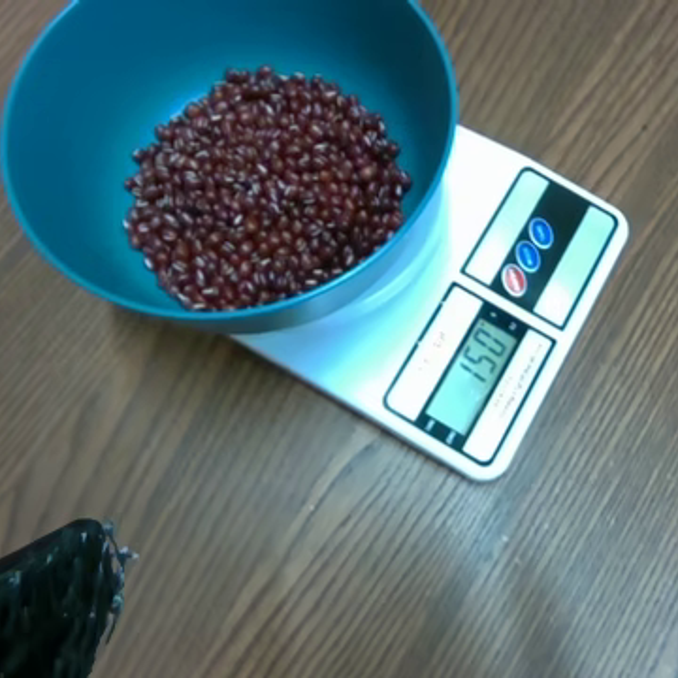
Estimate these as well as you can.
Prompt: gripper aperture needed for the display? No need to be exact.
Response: 20 millimetres

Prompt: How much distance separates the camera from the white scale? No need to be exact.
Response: 277 millimetres

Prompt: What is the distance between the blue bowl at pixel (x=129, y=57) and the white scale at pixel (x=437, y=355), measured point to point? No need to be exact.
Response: 187 millimetres

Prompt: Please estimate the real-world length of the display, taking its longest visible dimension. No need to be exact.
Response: 50 millimetres

